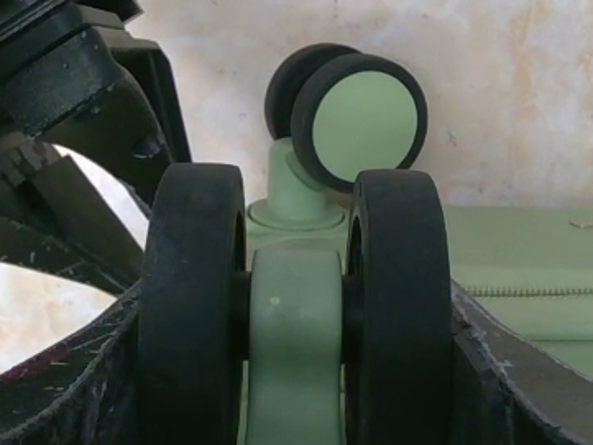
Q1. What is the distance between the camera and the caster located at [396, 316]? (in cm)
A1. 10.6

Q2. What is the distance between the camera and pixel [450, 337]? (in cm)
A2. 10.4

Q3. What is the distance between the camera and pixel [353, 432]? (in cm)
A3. 11.0

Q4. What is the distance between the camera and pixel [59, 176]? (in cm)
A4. 21.1

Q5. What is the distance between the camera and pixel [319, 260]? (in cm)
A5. 12.4

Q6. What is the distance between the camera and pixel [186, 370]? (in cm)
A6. 9.2

